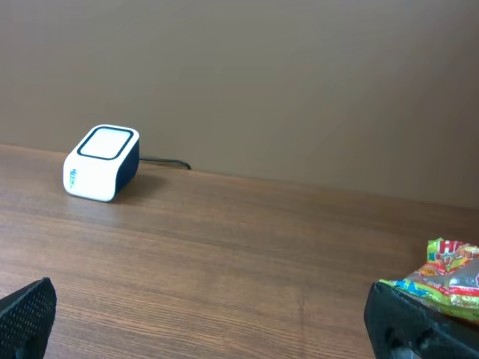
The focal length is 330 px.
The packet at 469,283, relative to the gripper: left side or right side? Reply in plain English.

Compared with the jaws, the packet at 469,283 is off to the right.

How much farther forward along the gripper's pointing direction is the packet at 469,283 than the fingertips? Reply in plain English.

The forward distance from the fingertips along the gripper's pointing direction to the packet at 469,283 is 0.179 m.

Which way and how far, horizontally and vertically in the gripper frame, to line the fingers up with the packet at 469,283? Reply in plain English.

To center the packet at 469,283 on the tool axis, the gripper moves 0.259 m to the right and 0.159 m down.

